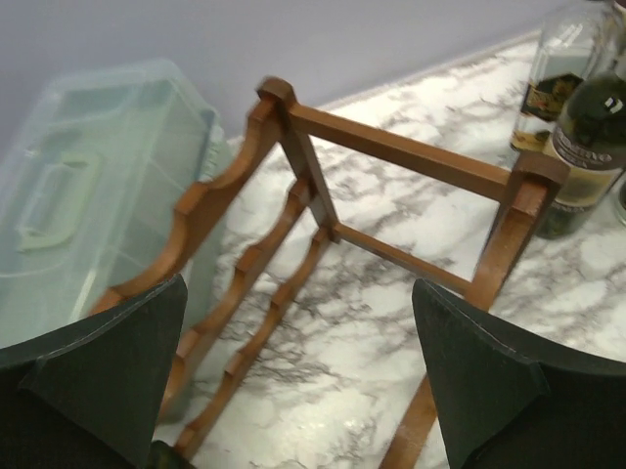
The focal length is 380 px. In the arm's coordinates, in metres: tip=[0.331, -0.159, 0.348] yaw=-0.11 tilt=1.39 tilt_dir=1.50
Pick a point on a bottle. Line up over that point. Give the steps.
Bottle: at (581, 36)
Going straight down, the gripper lands at: (367, 397)
Gap right in the image ≈ 0.234 m
Gap up in the image ≈ 0.279 m
Image right, in the arm's axes = (cos(yaw), sin(yaw)) = (cos(-0.11), sin(-0.11)) = (0.994, -0.110)
Image up, in the arm's axes = (-sin(yaw), cos(yaw)) = (0.110, 0.994)
Move = gap right × image right + gap up × image up = 0.234 × (0.994, -0.110) + 0.279 × (0.110, 0.994) = (0.263, 0.252) m
Goal = tip + move = (0.331, -0.159) + (0.263, 0.252) = (0.594, 0.093) m
Distance to move = √(0.263² + 0.252²) = 0.364 m
Lined up already (within 0.02 m)? 0.364 ≥ 0.02, so no
